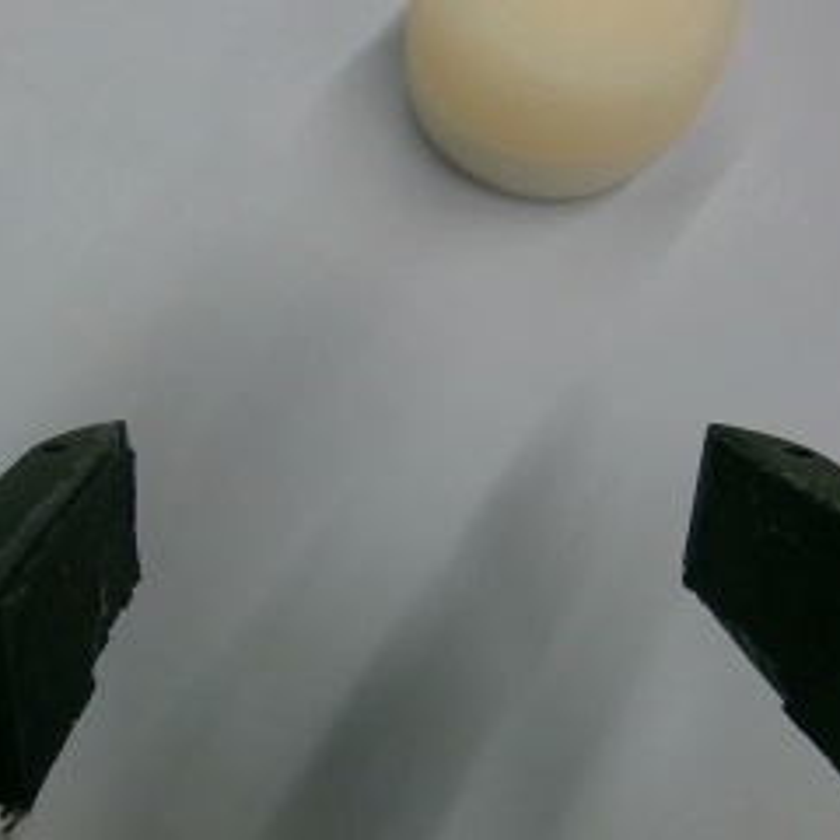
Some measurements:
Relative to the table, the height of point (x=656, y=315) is 0.0 centimeters.
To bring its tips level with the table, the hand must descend 3.6 centimeters.
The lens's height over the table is 14.5 centimeters.
